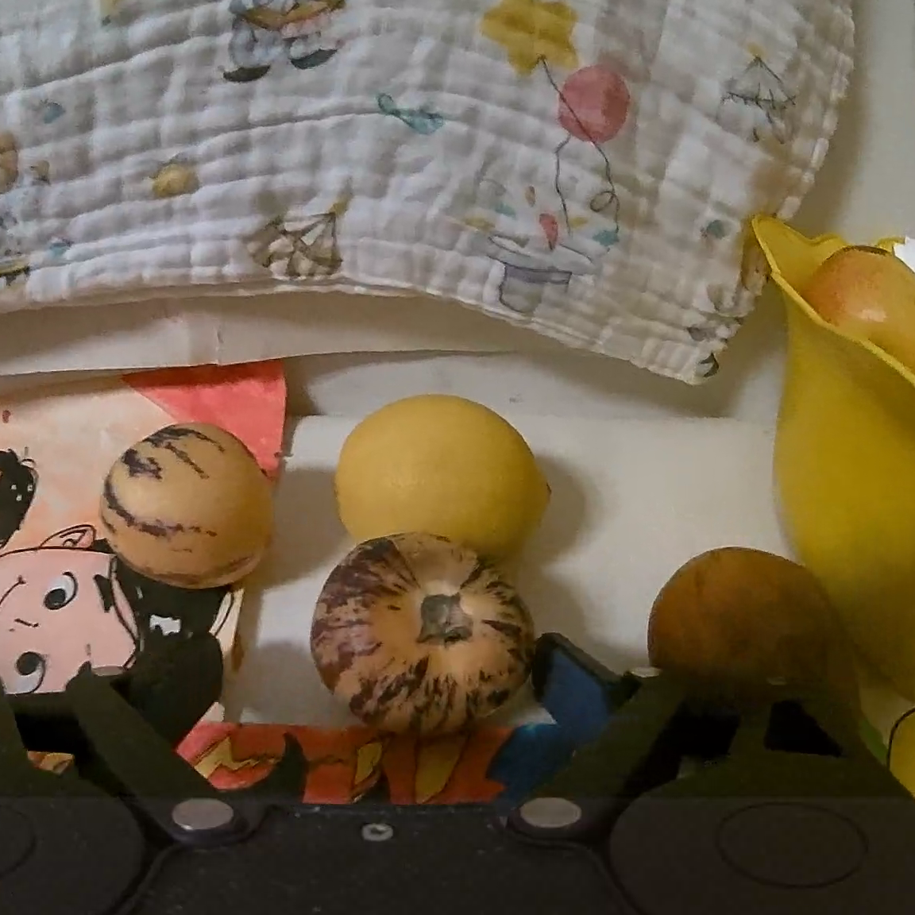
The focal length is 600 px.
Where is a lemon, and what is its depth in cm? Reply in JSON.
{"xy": [439, 477], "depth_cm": 15.8}
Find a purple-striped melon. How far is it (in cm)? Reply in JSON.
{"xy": [423, 632], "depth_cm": 12.6}
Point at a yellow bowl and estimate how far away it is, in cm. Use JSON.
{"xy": [864, 525], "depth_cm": 11.9}
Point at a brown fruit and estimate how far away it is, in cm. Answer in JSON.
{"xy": [741, 620], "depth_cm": 11.6}
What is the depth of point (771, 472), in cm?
21.4
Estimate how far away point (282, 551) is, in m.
0.20
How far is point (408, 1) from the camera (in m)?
0.13
